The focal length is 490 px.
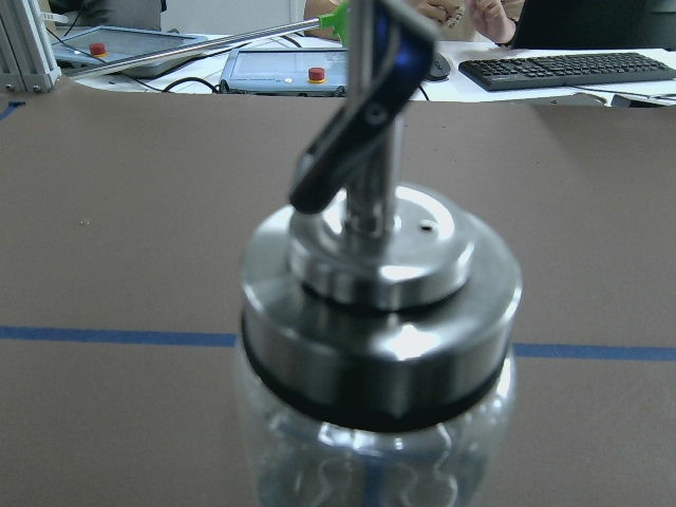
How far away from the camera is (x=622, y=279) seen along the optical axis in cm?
34.4

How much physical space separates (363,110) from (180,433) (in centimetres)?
21.8

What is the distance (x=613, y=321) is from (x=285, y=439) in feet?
0.880

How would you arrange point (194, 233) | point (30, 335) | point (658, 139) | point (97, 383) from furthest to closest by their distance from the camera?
point (658, 139) > point (194, 233) > point (30, 335) > point (97, 383)

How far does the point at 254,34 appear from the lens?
40.15 inches

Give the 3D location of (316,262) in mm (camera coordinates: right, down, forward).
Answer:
(-4, 2, 83)

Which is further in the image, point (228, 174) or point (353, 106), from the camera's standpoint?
point (228, 174)

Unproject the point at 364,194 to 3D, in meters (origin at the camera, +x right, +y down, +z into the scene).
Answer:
(0.004, -0.010, 0.082)

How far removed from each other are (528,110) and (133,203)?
0.461 meters

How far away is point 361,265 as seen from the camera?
0.267 feet

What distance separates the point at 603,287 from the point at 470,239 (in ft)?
0.968

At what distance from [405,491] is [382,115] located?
0.130 m

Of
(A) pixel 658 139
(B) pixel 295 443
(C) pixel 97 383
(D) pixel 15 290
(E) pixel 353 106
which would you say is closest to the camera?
(E) pixel 353 106

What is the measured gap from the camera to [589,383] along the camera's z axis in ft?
0.890

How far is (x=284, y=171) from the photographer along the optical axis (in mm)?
456

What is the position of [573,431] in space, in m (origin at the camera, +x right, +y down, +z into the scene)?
(0.118, 0.091, 0.247)

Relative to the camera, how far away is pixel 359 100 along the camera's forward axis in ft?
0.234

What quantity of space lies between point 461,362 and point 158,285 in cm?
28.1

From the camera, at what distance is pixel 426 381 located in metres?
0.084

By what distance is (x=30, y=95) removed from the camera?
0.576 m

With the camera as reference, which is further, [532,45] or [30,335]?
[532,45]

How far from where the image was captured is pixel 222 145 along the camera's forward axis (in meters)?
0.494
